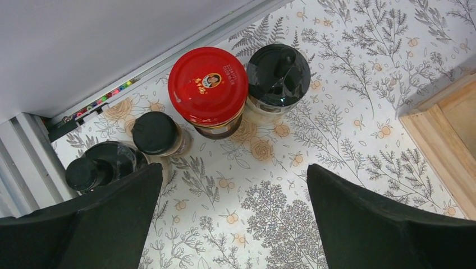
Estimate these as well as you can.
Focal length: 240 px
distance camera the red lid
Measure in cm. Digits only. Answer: 19.5
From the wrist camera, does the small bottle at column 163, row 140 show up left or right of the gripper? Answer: left
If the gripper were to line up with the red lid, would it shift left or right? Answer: left
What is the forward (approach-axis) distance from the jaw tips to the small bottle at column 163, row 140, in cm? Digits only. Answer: 5.7
